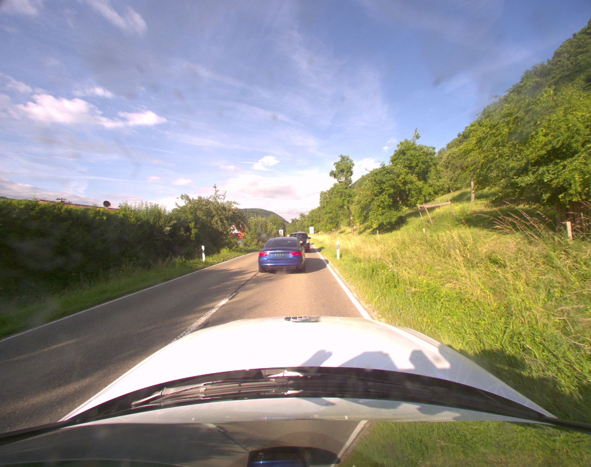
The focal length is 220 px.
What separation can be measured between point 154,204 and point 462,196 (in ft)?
142

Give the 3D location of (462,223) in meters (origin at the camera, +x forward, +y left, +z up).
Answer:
(13.77, -10.11, 0.54)

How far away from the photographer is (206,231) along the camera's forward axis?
18421 millimetres

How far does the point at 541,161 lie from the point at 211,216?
22.8 metres

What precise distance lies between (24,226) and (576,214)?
18870mm

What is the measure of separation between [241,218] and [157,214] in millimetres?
11436

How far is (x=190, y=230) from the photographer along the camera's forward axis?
16.2 m

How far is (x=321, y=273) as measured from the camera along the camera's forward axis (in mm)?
8424

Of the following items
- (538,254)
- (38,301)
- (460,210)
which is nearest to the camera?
(538,254)

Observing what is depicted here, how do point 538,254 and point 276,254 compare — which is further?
point 276,254

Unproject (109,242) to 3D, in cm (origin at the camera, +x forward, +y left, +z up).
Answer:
(1068, 919, -48)

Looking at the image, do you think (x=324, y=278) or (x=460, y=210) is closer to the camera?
(x=324, y=278)

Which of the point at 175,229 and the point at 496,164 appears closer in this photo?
the point at 496,164

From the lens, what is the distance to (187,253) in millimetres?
15170

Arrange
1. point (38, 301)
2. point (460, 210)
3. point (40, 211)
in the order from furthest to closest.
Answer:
point (460, 210), point (40, 211), point (38, 301)

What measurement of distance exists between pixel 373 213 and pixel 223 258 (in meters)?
14.3

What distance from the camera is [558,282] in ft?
12.4

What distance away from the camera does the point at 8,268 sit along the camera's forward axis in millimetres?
7307

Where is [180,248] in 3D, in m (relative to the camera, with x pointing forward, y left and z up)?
(17.59, 9.47, -1.28)

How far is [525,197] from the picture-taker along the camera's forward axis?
8999mm

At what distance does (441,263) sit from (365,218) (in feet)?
50.4

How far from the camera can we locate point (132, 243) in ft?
40.5

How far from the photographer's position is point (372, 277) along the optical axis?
6.74 metres
